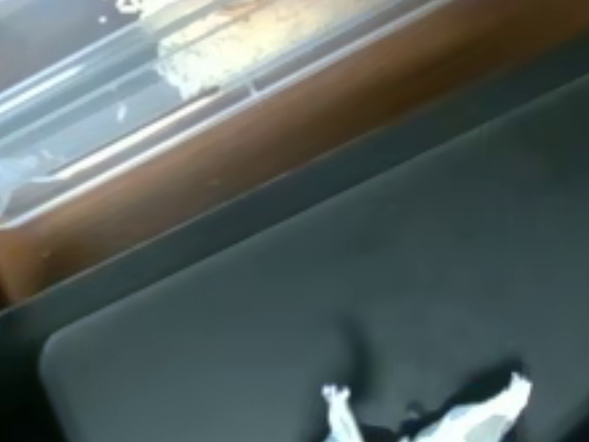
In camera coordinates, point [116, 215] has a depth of 33.2 centimeters.
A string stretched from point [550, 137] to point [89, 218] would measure 17.3 centimeters.
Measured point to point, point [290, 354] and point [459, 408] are 6.4 centimeters apart.
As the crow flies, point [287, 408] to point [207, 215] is 7.6 centimeters.
